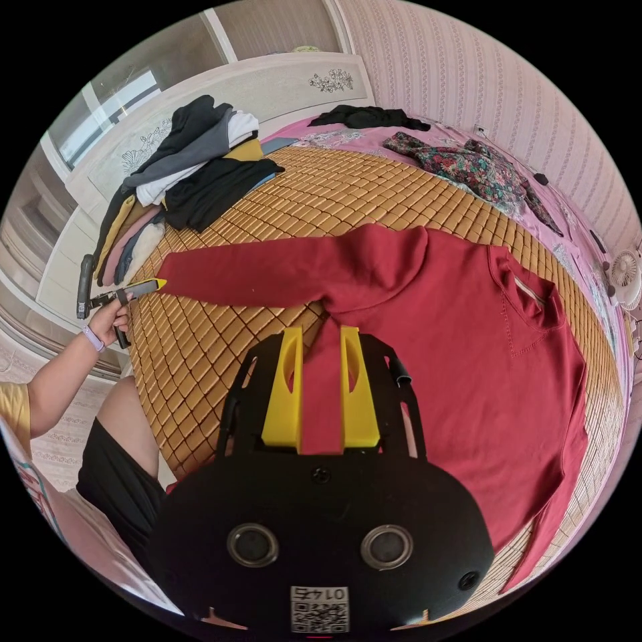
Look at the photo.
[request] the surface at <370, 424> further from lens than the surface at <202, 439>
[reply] Nope
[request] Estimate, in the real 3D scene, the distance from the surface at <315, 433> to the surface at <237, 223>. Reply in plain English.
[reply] Measured in 3D, the distance from the surface at <315, 433> to the surface at <237, 223> is 47.0 cm.
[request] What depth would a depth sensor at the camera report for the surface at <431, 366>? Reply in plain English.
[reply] The distance from the camera to the surface at <431, 366> is 21.2 cm.
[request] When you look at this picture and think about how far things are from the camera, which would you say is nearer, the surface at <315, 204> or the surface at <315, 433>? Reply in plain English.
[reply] Comparing the surface at <315, 204> and the surface at <315, 433>, the smaller distance from the camera belongs to the surface at <315, 433>.
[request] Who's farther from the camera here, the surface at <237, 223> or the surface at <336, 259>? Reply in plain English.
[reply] Of the surface at <237, 223> and the surface at <336, 259>, the one sitting further away is the surface at <237, 223>.
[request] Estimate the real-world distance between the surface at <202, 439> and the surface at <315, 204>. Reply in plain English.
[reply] Between the surface at <202, 439> and the surface at <315, 204>, the distance is 49.0 cm.
